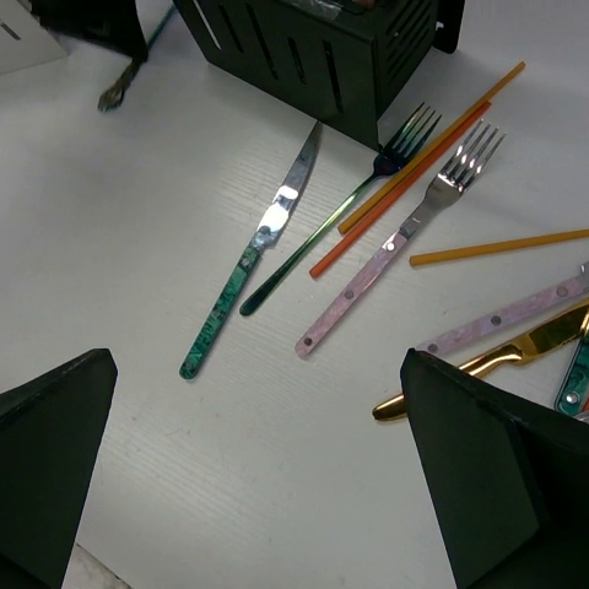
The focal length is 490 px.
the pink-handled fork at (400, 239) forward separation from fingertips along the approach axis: 17.9 centimetres
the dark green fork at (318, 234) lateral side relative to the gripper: right
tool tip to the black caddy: 23.2 centimetres
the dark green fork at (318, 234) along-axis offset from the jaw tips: 19.8 centimetres
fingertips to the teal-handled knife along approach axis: 18.5 centimetres
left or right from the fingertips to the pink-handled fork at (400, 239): right
